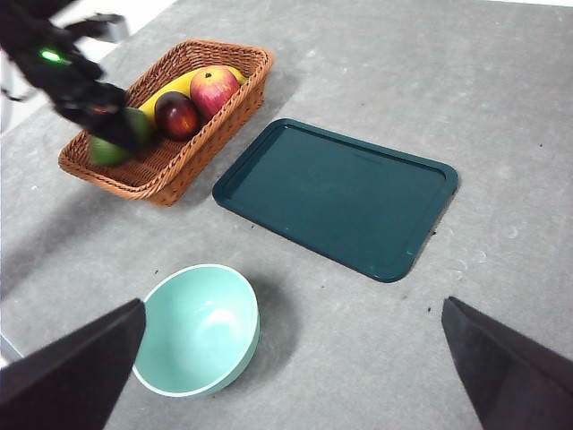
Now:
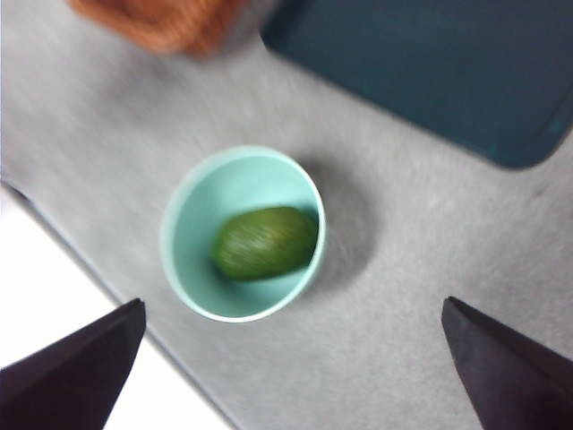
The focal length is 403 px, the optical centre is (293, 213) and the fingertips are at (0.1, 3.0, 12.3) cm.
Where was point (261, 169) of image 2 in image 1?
[212, 281]
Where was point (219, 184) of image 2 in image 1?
[178, 293]
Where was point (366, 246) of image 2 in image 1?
[289, 343]
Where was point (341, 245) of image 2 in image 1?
[270, 344]
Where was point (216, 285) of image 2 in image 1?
[165, 368]
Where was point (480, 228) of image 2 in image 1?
[369, 323]
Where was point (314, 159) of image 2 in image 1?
[251, 278]
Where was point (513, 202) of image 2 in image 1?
[388, 303]
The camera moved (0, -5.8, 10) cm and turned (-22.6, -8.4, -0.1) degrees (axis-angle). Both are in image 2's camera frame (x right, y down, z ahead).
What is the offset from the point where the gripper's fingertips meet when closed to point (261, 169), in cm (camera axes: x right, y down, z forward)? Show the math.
Match in image 1: (212, 281)
Lens distortion: small
With the camera's turn undone = (212, 281) rotated by (22.6, 8.4, 0.1) degrees = (272, 120)
Shift in y = 120 - 169 = -49 px
Pixels from centre = 120 - 213 = -93 px
Depth = (focal length × move down - pixels from centre × move ahead) / shift = (403 × (-5.8) - (-93) × 10) / (-49) = (-2337.4 - (-930)) / (-49) = -1407.4 / (-49) = 28.7 cm
Right of the camera = (x - centre x) × depth / focal length = (261 - 293) × 28.7 / 403 = -2.3 cm
Down from the camera = (y - centre y) × depth / focal length = (169 - 213) × 28.7 / 403 = -3.1 cm
From the fingertips = (right, down, depth) - fingertips = (-2.3, -3.1, 28.7) - (0.1, 3.0, 12.3) = (-2.4, -6.1, 16.4) cm
Between the fingers? no
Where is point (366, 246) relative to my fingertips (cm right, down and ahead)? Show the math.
Match in image 1: (289, 343)
Lens distortion: small
With the camera's turn undone = (289, 343) rotated by (22.6, 8.4, 0.1) degrees = (348, 180)
Shift in y = 180 - 246 = -66 px
Pixels from centre = 180 - 213 = -33 px
Depth = (focal length × move down - pixels from centre × move ahead) / shift = (403 × (-5.8) - (-33) × 10) / (-66) = (-2337.4 - (-330)) / (-66) = -2007.4 / (-66) = 30.4 cm
Right of the camera = (x - centre x) × depth / focal length = (366 - 293) × 30.4 / 403 = 5.5 cm
Down from the camera = (y - centre y) × depth / focal length = (246 - 213) × 30.4 / 403 = 2.5 cm
From the fingertips = (right, down, depth) - fingertips = (5.5, 2.5, 30.4) - (0.1, 3.0, 12.3) = (5.4, -0.5, 18.1) cm
Between the fingers? no
